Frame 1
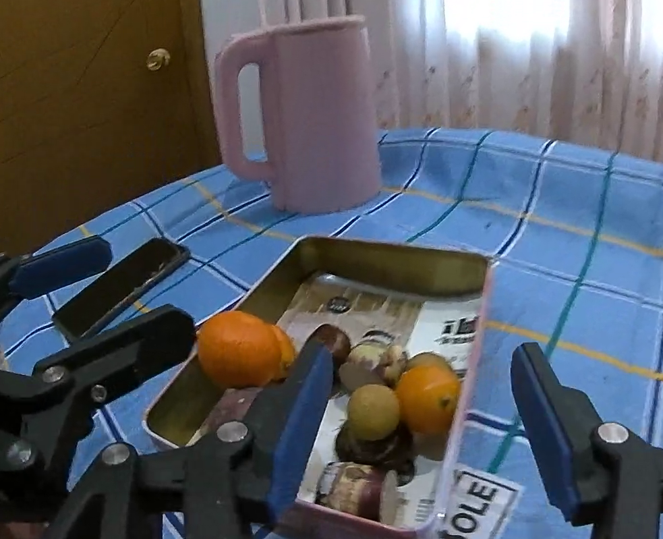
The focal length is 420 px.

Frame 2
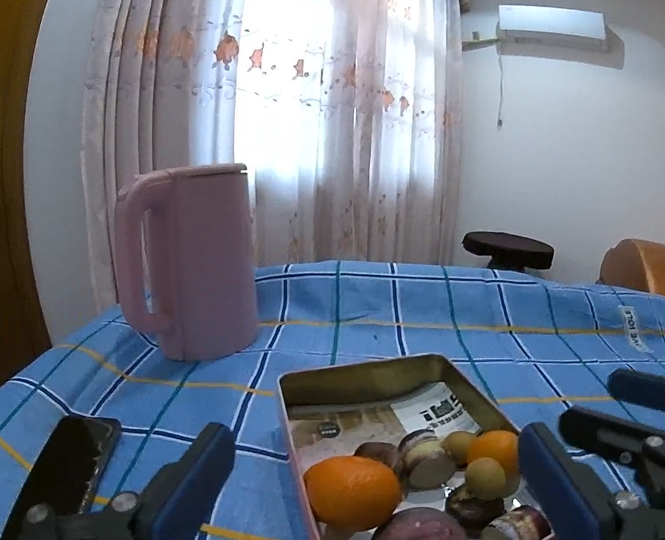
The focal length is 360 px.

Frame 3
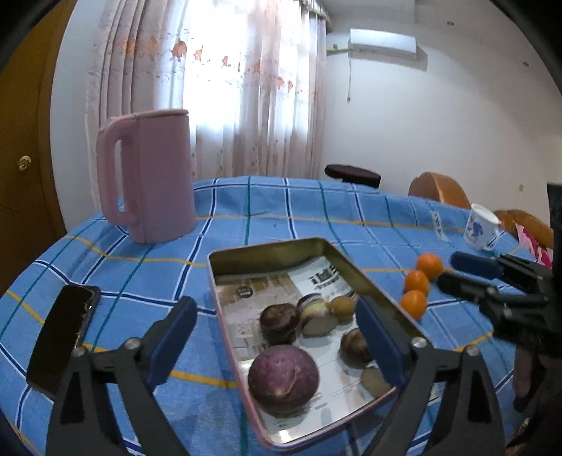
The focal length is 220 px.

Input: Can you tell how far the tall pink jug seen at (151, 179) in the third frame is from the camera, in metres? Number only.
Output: 0.278
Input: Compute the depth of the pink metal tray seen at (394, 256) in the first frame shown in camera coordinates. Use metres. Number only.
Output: 0.304
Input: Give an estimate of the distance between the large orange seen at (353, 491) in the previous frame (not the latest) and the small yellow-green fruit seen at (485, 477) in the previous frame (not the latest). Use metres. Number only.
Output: 0.081
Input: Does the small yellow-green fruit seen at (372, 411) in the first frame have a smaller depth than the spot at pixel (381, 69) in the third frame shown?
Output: yes
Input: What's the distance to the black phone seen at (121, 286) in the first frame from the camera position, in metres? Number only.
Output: 0.381
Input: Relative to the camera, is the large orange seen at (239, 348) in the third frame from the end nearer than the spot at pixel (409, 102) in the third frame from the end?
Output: yes
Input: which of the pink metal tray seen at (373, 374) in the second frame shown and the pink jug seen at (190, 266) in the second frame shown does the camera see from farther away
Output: pink jug
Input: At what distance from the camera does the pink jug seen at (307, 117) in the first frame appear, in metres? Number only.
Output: 0.422
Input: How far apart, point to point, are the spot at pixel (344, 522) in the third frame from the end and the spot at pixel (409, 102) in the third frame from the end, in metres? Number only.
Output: 1.095
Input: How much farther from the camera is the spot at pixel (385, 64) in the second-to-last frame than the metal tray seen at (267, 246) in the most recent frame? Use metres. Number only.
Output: 1.319
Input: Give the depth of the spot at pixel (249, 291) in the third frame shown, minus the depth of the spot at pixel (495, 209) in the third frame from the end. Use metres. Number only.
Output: -0.161
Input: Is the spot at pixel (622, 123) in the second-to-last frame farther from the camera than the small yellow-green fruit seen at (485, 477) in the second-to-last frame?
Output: yes
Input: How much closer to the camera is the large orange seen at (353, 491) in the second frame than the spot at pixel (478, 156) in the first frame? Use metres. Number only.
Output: 0.294
